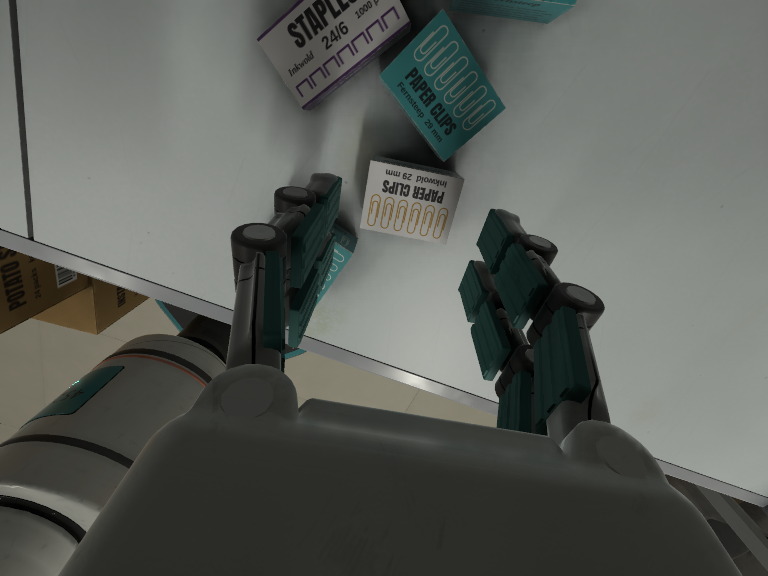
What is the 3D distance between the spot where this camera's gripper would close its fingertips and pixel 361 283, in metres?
0.098

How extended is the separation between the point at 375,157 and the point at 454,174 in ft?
0.154

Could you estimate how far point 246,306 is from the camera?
7.4 cm

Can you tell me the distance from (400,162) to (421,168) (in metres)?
0.015

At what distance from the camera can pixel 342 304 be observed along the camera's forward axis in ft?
0.820

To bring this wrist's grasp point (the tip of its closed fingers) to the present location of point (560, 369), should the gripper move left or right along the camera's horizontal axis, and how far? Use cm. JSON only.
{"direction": "right", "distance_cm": 3.2}

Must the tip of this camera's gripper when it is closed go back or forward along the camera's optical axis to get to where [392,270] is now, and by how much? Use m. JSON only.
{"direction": "forward", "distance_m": 0.088}

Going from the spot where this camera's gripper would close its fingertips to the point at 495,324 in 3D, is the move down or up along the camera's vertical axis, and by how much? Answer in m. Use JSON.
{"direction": "down", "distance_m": 0.029}

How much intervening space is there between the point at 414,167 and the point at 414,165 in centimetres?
1.1

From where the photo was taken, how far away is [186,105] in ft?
0.631

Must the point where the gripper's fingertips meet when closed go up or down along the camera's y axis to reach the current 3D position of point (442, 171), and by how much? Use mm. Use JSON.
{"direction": "up", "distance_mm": 54}

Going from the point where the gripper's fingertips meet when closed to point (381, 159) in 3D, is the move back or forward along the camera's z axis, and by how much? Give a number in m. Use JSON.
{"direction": "forward", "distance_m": 0.040}

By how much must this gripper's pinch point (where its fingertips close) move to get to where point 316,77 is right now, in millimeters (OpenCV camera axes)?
(-45, -95, 23)

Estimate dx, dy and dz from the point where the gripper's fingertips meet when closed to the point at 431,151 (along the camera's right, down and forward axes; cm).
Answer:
(1.9, -6.9, 5.2)

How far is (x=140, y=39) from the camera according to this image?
0.587ft

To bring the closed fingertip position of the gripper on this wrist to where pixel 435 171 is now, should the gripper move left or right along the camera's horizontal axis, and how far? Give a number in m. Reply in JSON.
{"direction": "right", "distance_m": 0.019}

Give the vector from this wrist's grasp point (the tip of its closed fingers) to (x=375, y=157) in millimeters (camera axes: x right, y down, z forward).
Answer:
(-15, -62, 43)

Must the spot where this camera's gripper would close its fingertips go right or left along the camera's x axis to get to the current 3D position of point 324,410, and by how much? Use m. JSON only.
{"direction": "left", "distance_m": 0.020}

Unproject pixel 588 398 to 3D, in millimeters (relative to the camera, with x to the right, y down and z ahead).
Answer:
(44, 24, 71)

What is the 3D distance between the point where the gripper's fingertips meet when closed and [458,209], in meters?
0.086
